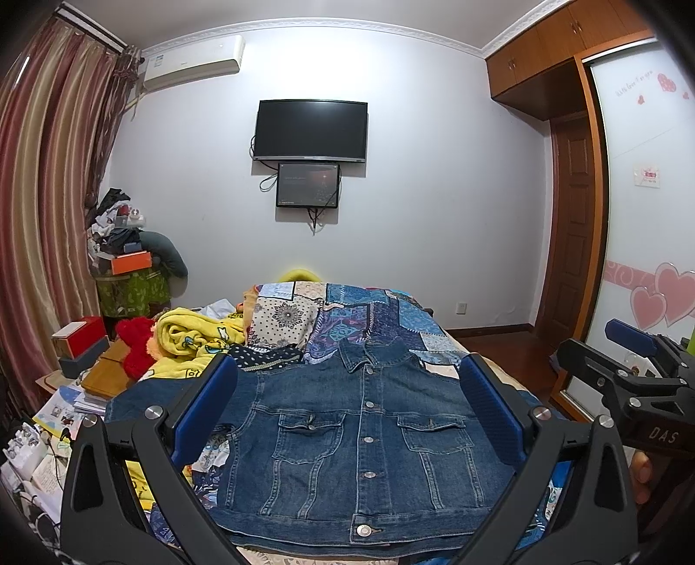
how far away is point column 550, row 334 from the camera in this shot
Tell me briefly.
Depth: 184 centimeters.
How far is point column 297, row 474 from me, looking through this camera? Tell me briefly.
Approximately 31 centimeters.
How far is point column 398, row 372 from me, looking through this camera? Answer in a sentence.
The depth is 59 centimeters.
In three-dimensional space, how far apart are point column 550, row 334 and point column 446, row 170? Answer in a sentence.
It's about 168 centimeters.
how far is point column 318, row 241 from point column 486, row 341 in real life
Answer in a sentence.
The distance is about 159 centimeters.
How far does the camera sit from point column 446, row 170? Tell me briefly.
Close to 175 centimeters.
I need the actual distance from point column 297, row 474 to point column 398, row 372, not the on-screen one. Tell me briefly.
Roughly 35 centimeters.
